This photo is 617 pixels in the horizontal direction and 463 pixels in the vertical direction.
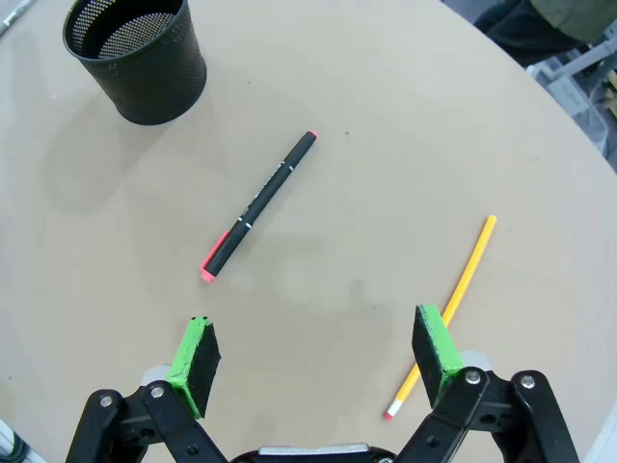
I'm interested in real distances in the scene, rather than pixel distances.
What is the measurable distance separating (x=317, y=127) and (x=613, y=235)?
358 millimetres

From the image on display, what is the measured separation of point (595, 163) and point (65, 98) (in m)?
0.54

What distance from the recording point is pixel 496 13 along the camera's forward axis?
730 mm

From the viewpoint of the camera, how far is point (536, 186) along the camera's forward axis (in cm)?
28.3

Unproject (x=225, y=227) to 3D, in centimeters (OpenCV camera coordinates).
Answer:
(-5.9, -0.9, 24.3)

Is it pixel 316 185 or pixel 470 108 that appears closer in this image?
pixel 316 185

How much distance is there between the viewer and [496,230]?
10.71 inches

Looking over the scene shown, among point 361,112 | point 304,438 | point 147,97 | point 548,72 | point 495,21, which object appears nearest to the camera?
point 147,97

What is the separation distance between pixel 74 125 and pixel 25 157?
55 mm

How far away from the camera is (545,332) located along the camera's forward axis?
0.27m

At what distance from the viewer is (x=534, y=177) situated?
28.4 cm

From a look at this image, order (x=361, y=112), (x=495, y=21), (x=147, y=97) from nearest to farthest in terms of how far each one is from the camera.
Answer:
1. (x=147, y=97)
2. (x=361, y=112)
3. (x=495, y=21)

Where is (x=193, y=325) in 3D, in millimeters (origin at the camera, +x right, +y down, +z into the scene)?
(-43, 31, 122)

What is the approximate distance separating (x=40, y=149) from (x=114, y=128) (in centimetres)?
7.3

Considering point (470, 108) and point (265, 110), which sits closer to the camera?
point (265, 110)

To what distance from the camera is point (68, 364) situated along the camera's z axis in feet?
0.71

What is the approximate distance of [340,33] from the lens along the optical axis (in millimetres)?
269

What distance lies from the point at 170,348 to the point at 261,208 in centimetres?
12.0

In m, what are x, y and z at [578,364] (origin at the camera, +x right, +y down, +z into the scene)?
(0.286, 0.131, 0.276)

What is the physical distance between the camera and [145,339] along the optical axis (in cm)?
22.8

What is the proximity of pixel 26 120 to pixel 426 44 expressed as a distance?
37.1 cm

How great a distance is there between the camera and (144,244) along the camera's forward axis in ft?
0.77

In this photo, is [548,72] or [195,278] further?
[548,72]
